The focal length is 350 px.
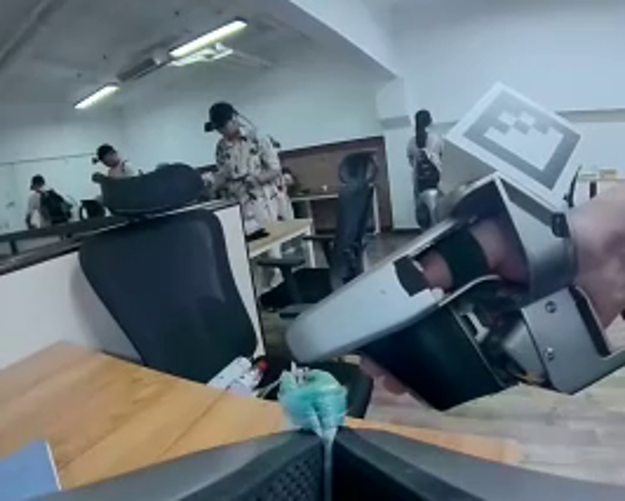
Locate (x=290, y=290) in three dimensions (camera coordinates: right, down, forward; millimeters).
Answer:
(-118, 211, 1856)

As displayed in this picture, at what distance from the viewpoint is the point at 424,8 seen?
3596mm

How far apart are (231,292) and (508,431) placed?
49.23 inches

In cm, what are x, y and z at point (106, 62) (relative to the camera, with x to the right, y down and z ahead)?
(-318.9, -289.4, 470.0)

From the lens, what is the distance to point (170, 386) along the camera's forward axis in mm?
570

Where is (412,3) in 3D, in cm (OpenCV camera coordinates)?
(116.4, -295.3, 362.7)

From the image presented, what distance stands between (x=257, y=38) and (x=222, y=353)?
185.73 inches

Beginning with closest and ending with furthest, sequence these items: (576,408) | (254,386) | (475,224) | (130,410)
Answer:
(475,224)
(130,410)
(254,386)
(576,408)

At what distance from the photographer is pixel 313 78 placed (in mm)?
4501

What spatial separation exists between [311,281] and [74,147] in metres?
5.72

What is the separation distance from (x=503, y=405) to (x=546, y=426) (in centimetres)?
21.7

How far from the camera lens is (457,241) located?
0.16m

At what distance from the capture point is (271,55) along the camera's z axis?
15.166ft

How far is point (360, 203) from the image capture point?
1630 mm

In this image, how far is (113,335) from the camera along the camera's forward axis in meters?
0.93

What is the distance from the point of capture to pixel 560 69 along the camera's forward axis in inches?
124.39

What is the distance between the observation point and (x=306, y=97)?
4.60m

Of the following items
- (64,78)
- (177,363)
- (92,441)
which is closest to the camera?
(92,441)

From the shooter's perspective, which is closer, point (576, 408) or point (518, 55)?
point (576, 408)

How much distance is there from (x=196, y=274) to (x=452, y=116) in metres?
3.81

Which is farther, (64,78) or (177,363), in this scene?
(64,78)

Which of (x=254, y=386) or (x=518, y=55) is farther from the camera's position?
(x=518, y=55)

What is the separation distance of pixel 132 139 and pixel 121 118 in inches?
21.17
